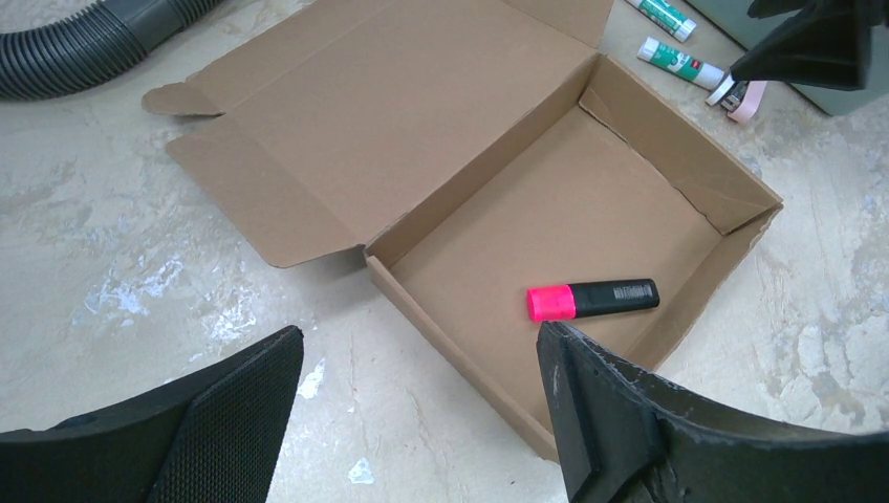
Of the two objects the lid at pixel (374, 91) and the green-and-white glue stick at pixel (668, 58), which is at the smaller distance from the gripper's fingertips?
The lid
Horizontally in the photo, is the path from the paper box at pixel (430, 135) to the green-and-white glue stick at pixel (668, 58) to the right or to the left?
Right
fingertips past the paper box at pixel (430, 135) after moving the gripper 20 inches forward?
Yes
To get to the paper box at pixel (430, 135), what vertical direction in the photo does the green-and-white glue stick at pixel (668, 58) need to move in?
Down
